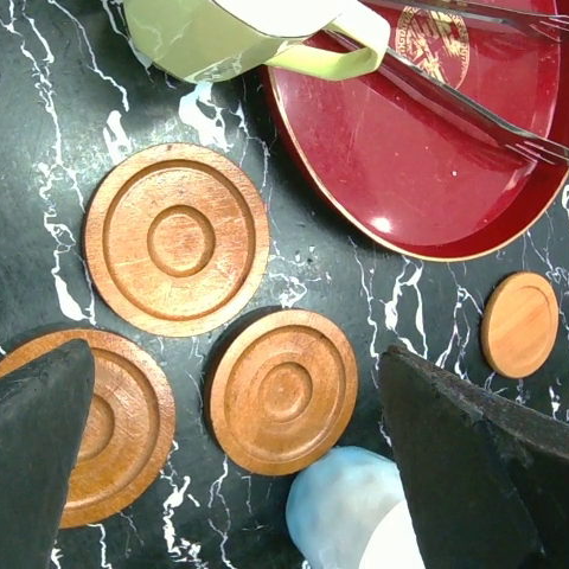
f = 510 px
[request] Which is at less depth: the glossy round disc @ (283, 376) or the metal fork @ (556, 26)? Reply in plain English.
[reply] Comparing the glossy round disc @ (283, 376) and the metal fork @ (556, 26), the smaller distance from the camera belongs to the glossy round disc.
[request] how wide the glossy round disc @ (283, 376) is? Measure in millimeters. Reply in plain English.
[reply] Edge to edge, the glossy round disc @ (283, 376) spans 108 mm.
[request] Edge to edge, how wide is the smooth round brown saucer @ (176, 228)? Measure in millimeters. Reply in plain English.
[reply] In reality, the smooth round brown saucer @ (176, 228) is 108 mm wide.
